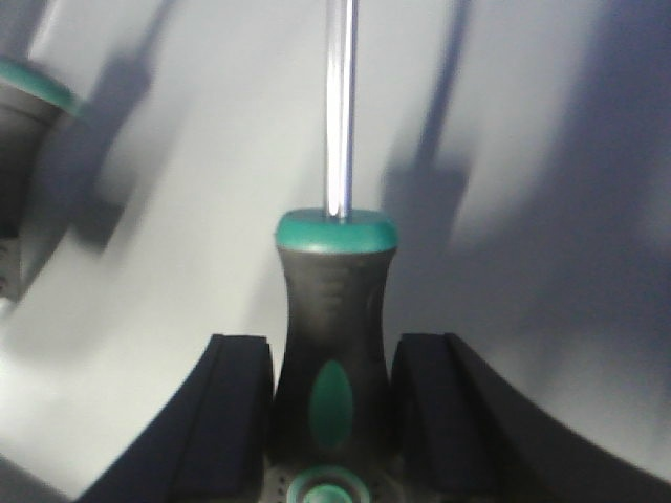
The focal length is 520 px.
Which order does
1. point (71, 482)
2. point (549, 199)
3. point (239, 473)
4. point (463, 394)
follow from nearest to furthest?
point (239, 473) → point (463, 394) → point (549, 199) → point (71, 482)

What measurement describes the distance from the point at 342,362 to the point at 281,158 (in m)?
0.097

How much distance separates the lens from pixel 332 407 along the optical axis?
96 millimetres

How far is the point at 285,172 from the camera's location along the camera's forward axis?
17.5 cm

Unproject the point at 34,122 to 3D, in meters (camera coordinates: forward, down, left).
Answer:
(0.169, -0.037, 0.098)

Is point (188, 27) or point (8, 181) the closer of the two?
point (8, 181)

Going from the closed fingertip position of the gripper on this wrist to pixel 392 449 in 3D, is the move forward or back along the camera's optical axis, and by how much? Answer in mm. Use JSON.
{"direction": "back", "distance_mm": 20}

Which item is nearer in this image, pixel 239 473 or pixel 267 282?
pixel 239 473

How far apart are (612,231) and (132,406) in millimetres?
158

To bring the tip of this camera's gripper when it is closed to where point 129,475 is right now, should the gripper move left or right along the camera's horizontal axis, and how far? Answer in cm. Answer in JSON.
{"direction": "left", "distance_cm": 2.8}

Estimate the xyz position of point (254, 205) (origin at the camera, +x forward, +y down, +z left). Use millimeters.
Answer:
(176, -10, 28)

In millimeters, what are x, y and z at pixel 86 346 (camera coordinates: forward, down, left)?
(183, 39, 88)

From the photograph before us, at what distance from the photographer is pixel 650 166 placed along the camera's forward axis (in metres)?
0.145

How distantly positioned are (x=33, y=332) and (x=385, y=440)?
0.152 meters

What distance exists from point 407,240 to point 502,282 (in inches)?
1.19

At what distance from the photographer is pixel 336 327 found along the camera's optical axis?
96mm

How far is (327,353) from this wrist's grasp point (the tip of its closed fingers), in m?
0.026

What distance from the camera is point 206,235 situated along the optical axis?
178 millimetres

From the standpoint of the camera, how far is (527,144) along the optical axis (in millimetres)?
156

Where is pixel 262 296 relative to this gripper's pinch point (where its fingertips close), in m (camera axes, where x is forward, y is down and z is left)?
(0.049, -0.010, 0.024)

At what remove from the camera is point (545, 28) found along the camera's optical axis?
161 millimetres

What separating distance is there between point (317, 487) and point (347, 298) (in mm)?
34

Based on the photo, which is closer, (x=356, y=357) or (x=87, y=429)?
(x=356, y=357)

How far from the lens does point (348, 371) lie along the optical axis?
97 mm

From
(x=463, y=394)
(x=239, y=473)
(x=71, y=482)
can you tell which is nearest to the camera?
(x=239, y=473)

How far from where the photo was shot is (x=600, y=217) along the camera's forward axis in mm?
146

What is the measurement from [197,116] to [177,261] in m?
0.053
